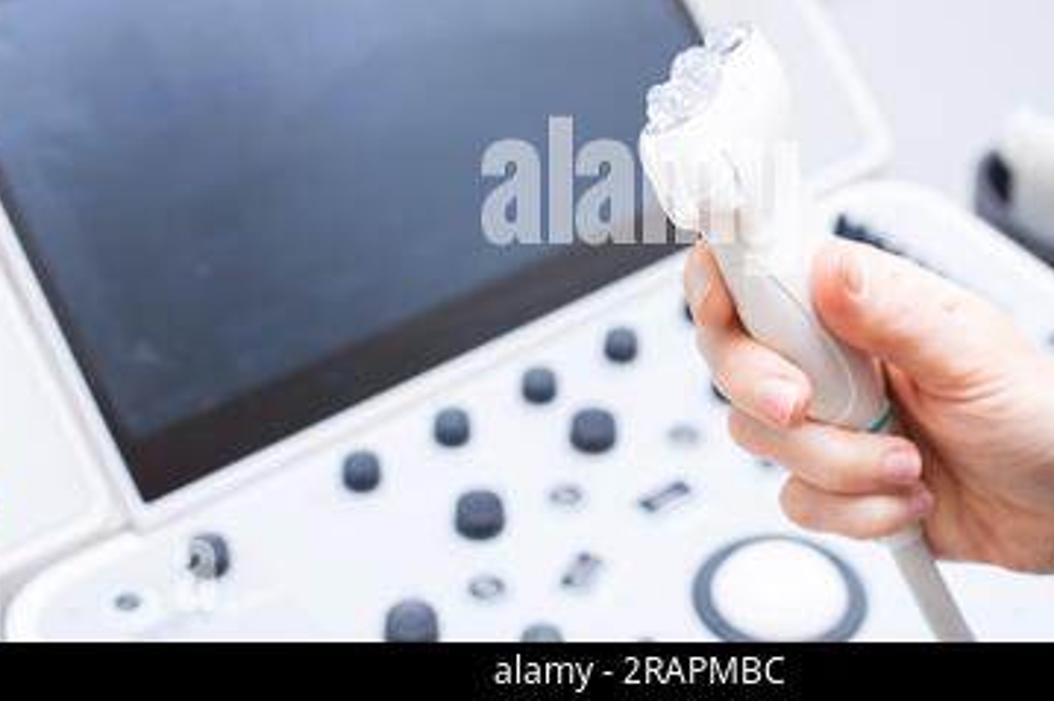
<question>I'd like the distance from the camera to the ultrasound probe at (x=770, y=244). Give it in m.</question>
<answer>0.795 meters, roughly.</answer>
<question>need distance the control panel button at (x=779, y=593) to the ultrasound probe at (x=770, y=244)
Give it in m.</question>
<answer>My estimate is 0.215 meters.</answer>
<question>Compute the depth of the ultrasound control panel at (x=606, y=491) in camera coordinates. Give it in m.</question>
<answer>Depth: 1.021 meters.</answer>
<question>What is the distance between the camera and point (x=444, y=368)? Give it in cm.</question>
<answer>That's 105.4 centimeters.</answer>
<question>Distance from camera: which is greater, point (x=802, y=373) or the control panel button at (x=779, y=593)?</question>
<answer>It's the control panel button at (x=779, y=593).</answer>
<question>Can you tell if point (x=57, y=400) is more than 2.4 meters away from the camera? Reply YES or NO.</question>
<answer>NO</answer>
